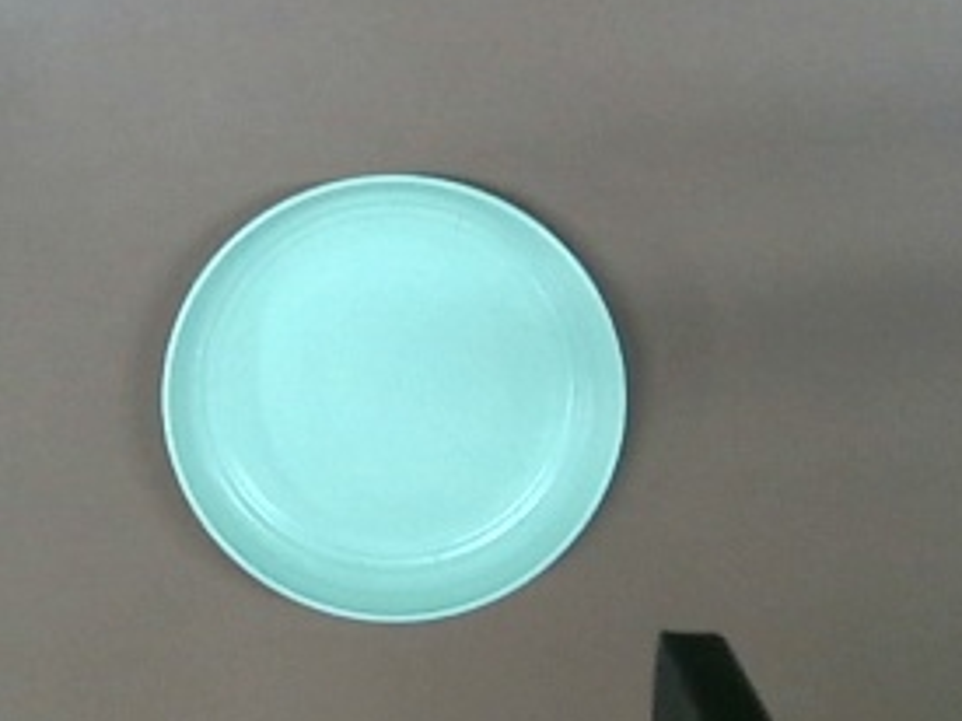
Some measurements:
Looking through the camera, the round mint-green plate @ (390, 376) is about 0.60 metres away.
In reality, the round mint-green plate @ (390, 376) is 0.20 metres wide.
